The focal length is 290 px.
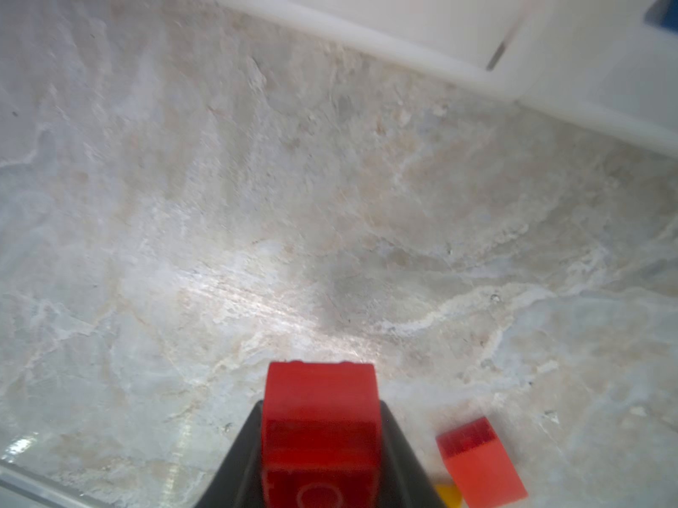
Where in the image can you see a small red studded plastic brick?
(320, 409)

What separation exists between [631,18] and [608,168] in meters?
0.07

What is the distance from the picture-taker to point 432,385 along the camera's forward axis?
0.17 metres

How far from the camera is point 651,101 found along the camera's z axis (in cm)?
9.9

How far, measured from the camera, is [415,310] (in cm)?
15.7

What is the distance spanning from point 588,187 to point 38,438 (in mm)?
366

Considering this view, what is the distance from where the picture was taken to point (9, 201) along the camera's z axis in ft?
0.51

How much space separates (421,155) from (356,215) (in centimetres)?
4.1

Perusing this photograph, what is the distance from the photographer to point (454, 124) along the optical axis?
0.14m

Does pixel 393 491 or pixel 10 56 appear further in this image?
pixel 10 56

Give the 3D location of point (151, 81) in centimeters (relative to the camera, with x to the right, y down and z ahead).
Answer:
(-9.5, -8.2, 13.8)

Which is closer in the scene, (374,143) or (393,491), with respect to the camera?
(393,491)

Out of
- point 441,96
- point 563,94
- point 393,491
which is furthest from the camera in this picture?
point 441,96

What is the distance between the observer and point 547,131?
0.450ft

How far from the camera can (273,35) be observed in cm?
13.3

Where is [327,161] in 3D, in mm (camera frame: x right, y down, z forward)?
(-6, -44, 143)

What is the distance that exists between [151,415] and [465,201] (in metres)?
0.23

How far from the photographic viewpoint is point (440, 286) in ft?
0.51
